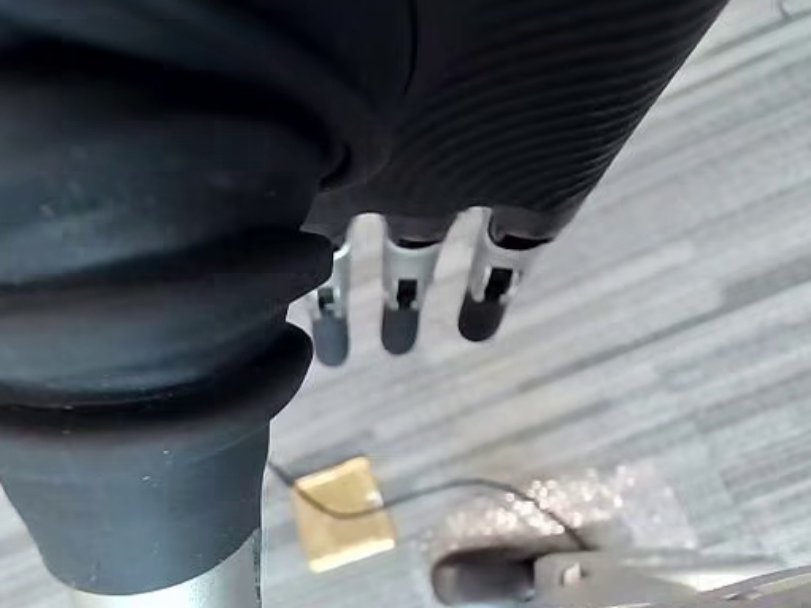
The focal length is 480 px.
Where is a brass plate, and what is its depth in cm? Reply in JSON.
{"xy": [332, 543], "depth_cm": 61.0}
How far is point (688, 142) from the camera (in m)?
0.623
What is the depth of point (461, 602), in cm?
54.3
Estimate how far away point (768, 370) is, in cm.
56.2
